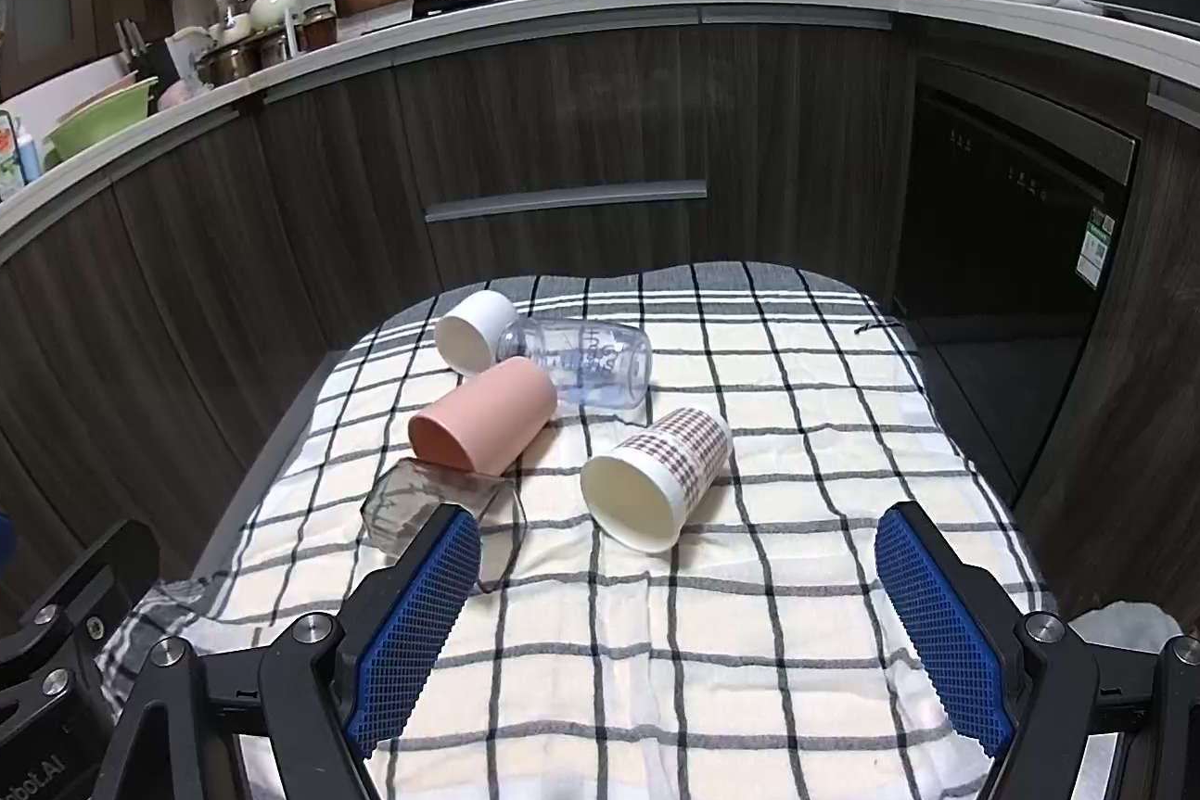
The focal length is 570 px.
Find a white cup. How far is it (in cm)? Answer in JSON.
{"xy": [640, 490], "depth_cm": 33.1}
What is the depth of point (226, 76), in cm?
114.4
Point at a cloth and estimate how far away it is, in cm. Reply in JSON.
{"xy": [712, 730], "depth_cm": 25.3}
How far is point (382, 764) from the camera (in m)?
0.224
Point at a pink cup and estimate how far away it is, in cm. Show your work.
Position in the image: (480, 428)
Edges: (462, 384), (512, 462)
Apparent size = sqrt((512 - 462)**2 + (462 - 384)**2) = 93 px
Real size ~ 6.7 cm
Distance from the camera = focal length * real size / apparent size = 570 * 6.7 / 93 = 41.1 cm
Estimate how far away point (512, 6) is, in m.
0.851
